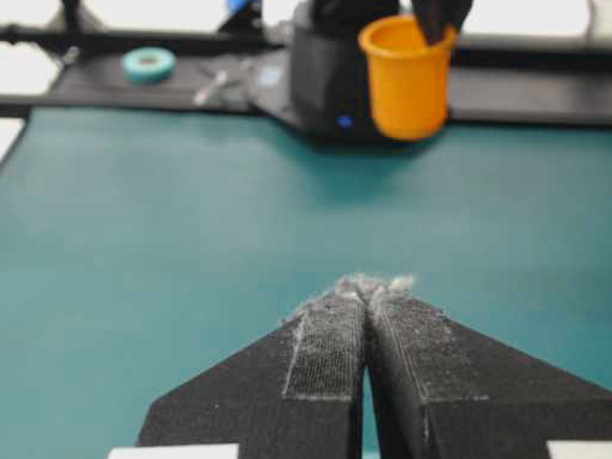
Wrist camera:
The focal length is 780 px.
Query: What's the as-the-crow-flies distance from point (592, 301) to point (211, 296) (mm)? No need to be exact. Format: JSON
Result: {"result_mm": 279}
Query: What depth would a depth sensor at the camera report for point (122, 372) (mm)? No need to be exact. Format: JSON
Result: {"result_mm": 506}
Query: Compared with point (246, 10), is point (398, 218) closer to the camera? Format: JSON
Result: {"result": true}
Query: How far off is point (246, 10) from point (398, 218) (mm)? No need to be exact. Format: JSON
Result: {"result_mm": 414}
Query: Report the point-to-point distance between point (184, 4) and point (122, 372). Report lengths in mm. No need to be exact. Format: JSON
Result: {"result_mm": 646}
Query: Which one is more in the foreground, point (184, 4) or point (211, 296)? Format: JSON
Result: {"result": "point (211, 296)"}
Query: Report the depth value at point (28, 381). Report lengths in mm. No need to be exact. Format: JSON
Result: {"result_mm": 499}
